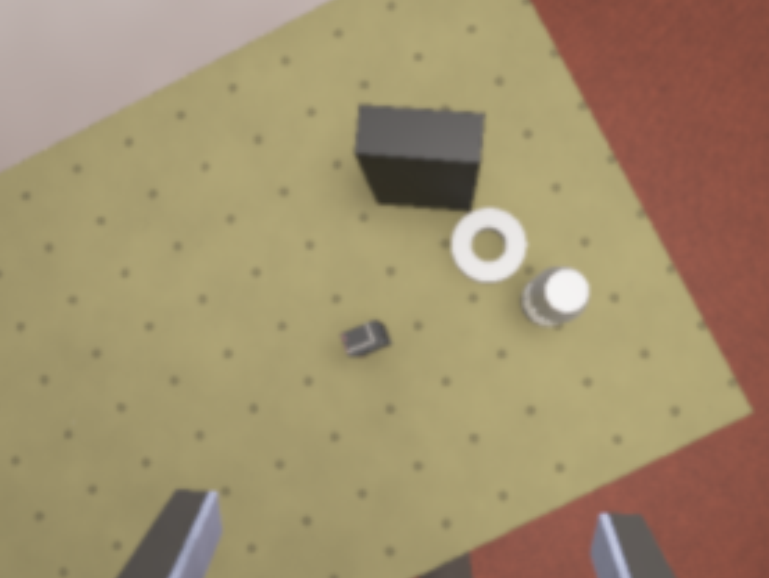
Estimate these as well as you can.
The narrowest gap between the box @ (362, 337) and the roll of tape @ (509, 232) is 84 mm.
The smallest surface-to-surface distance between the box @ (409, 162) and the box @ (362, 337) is 108 mm.
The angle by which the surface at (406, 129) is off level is 0 degrees.
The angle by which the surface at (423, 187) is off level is 90 degrees.
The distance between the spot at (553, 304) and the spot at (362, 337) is 148 mm.
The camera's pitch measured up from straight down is 8 degrees.
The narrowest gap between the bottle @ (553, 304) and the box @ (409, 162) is 82 mm.
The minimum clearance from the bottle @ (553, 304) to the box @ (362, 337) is 120 mm.
